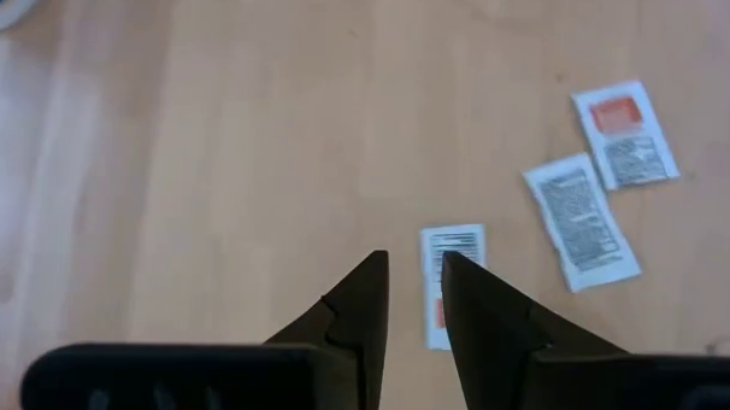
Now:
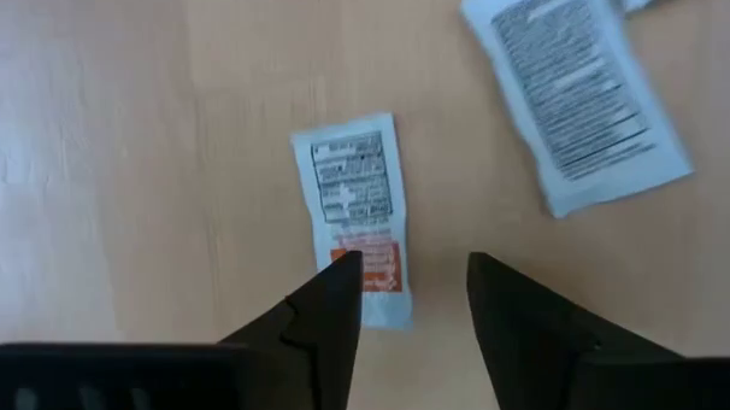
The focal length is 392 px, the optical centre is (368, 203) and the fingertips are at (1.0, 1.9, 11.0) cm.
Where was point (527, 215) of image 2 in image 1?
[556, 288]
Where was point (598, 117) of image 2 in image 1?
[593, 239]
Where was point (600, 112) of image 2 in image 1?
[595, 237]
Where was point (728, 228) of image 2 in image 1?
[662, 306]
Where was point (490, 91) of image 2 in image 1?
[538, 219]
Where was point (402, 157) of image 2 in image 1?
[488, 248]
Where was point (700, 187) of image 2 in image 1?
[646, 282]
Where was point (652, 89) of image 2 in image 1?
[621, 229]
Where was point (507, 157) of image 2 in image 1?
[546, 256]
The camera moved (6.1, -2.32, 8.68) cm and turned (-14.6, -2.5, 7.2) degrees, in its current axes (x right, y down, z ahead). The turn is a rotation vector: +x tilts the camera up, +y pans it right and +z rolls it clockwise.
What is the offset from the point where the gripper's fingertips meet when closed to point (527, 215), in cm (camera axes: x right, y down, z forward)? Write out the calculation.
Match in image 1: (556, 288)
Lens distortion: small
Corrected for the turn = (556, 288) rotated by (14.6, 2.5, -7.2) degrees = (578, 162)
Parallax in y = 162 - 215 = -53 px
Pixels from centre = 162 - 203 = -41 px
Depth = (focal length * move down - pixels from centre * move ahead) / parallax = (392 * (-2.32) - (-41) * 8.68) / (-53) = (-909.44 - (-355.88)) / (-53) = -553.56 / (-53) = 10.4 cm
Right of the camera = (x - centre x) * depth / focal length = (527 - 368) * 10.4 / 392 = 4.2 cm
Down from the camera = (y - centre y) * depth / focal length = (215 - 203) * 10.4 / 392 = 0.3 cm
Offset = (right, down, depth) - fingertips = (4.2, 0.3, 10.4) - (1.0, 1.9, 11.0) = (3.2, -1.6, -0.6) cm
Would closing now pinch that exact spot? maybe
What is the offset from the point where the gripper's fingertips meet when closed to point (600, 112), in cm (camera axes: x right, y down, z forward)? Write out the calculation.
Match in image 1: (595, 237)
Lens distortion: small
Corrected for the turn = (595, 237) rotated by (14.6, 2.5, -7.2) degrees = (620, 105)
Parallax in x = 620 - 600 = 20 px
Pixels from centre = 620 - 368 = 252 px
Depth = (focal length * move right - pixels from centre * move ahead) / parallax = (392 * 6.1 - 252 * 8.68) / 20 = (2391.2 - 2187.36) / 20 = 203.84 / 20 = 10.2 cm
Right of the camera = (x - centre x) * depth / focal length = (600 - 368) * 10.2 / 392 = 6.0 cm
Down from the camera = (y - centre y) * depth / focal length = (112 - 203) * 10.2 / 392 = -2.4 cm
Offset = (right, down, depth) - fingertips = (6.0, -2.4, 10.2) - (1.0, 1.9, 11.0) = (5.0, -4.3, -0.8) cm
Would closing now pinch that exact spot? no
